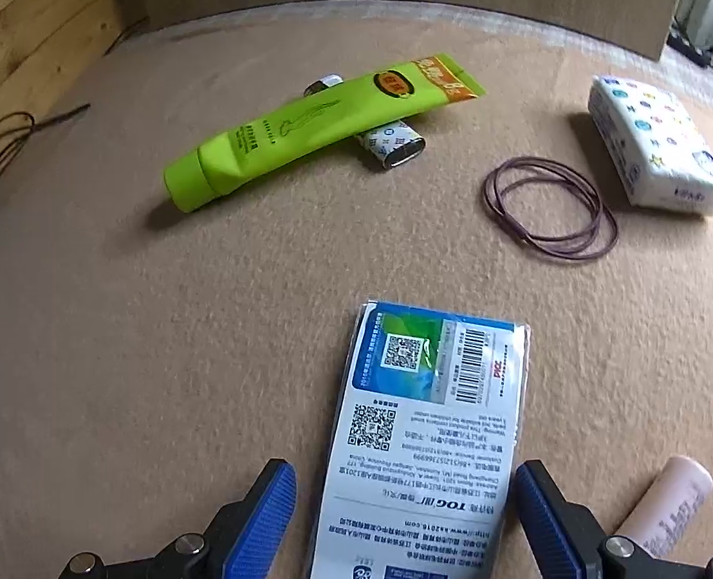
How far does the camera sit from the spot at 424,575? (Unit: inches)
Around 3.7 inches.
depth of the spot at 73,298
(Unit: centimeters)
Around 18.4 centimeters.
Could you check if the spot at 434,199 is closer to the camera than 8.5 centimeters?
No.
